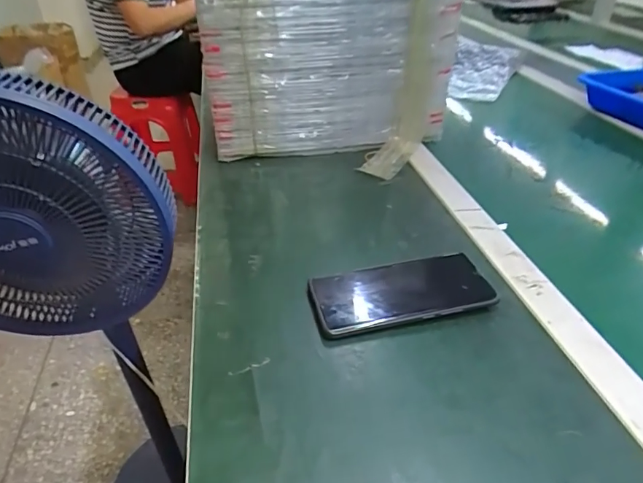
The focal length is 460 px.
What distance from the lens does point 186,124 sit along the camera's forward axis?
168.9cm

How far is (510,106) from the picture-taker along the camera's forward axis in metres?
0.847

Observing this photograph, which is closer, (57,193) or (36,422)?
(57,193)

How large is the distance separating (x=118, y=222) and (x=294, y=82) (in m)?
0.288

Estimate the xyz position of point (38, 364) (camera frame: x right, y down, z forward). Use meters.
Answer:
(-0.777, 0.337, 1.249)

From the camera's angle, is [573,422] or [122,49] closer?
[573,422]

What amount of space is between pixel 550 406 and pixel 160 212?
38.9 centimetres

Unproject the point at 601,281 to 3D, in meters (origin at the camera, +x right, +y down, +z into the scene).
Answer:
(0.284, 0.040, 0.463)

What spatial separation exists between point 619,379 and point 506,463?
0.395ft

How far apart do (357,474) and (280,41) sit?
0.495 meters

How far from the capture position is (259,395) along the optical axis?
341 mm

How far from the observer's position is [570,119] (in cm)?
79.8

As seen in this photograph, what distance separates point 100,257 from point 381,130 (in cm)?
40.9

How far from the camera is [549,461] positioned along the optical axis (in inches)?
11.69

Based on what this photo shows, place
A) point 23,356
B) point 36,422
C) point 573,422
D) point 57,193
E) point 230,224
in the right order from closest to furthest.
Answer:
point 573,422
point 57,193
point 230,224
point 36,422
point 23,356

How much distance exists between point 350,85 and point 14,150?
0.405 m

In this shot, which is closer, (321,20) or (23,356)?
(321,20)

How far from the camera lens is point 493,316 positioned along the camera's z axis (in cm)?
40.3

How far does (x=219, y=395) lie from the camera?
33.6cm

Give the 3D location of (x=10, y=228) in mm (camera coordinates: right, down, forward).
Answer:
(-312, -13, 457)

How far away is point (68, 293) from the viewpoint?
1.744ft

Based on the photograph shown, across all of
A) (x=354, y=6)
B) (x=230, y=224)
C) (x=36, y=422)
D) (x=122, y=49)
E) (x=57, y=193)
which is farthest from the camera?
(x=122, y=49)

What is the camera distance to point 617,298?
45.1cm
